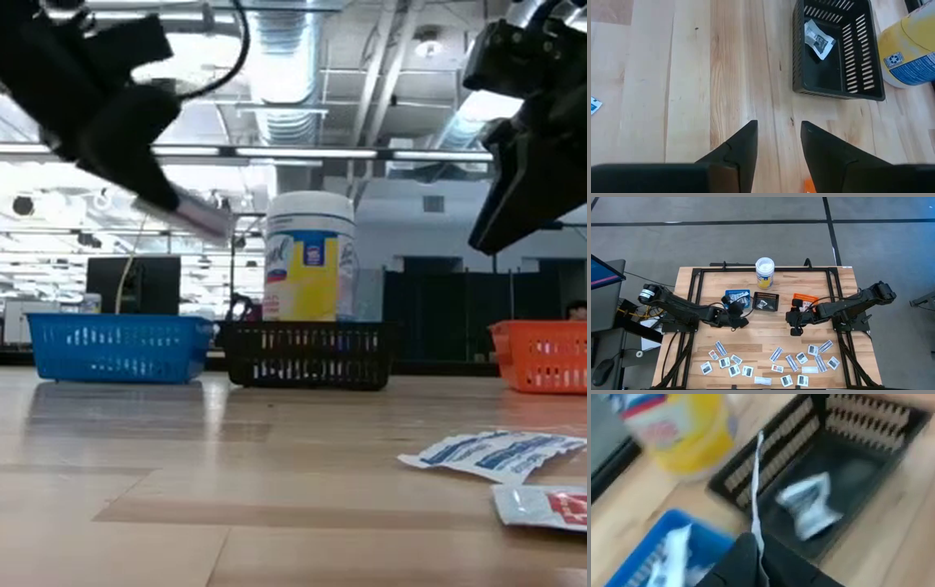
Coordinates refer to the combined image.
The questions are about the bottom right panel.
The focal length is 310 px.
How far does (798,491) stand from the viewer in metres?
0.294

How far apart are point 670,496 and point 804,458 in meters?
0.155

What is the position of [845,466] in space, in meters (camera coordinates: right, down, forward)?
(0.078, -0.023, 0.306)

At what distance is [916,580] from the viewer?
231 millimetres

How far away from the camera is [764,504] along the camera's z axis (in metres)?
0.303

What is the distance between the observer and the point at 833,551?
0.850 ft

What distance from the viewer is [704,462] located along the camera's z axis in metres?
0.325

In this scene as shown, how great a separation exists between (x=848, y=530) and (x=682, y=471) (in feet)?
0.593

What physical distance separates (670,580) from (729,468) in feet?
0.353

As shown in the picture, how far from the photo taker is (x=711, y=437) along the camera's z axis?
1.017ft

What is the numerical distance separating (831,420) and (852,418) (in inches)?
1.02

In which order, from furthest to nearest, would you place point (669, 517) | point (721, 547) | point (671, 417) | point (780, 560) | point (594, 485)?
1. point (594, 485)
2. point (671, 417)
3. point (669, 517)
4. point (721, 547)
5. point (780, 560)

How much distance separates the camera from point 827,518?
0.896ft

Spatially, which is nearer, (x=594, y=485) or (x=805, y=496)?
(x=805, y=496)

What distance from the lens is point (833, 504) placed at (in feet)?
0.932

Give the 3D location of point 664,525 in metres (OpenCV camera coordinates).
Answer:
(-0.083, 0.029, 0.250)

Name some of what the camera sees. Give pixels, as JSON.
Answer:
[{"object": "thin white packet", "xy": [757, 484]}]

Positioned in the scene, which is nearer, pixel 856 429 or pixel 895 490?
pixel 895 490
